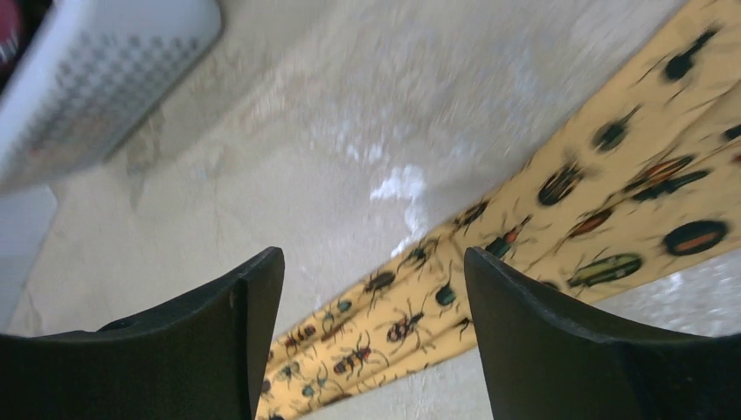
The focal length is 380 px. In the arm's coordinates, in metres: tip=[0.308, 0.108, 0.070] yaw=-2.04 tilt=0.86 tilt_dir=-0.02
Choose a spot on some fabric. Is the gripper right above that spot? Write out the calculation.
Fabric: pixel (611, 214)
Where the gripper would land: (427, 229)
Error right in the image ≈ 0.084 m
Error up in the image ≈ 0.013 m
Image right, in the arm's axes = (cos(yaw), sin(yaw)) = (cos(-2.04), sin(-2.04)) = (-0.452, -0.892)
Image up, in the arm's axes = (-sin(yaw), cos(yaw)) = (0.892, -0.452)
Move = error right × image right + error up × image up = 0.084 × (-0.452, -0.892) + 0.013 × (0.892, -0.452) = (-0.026, -0.081) m
Goal = tip + move = (0.308, 0.108) + (-0.026, -0.081) = (0.282, 0.027) m
Length of the move = √((-0.026)² + (-0.081)²) = 0.085 m
Lined up (within 0.02 m)? 0.085 ≥ 0.02, so no
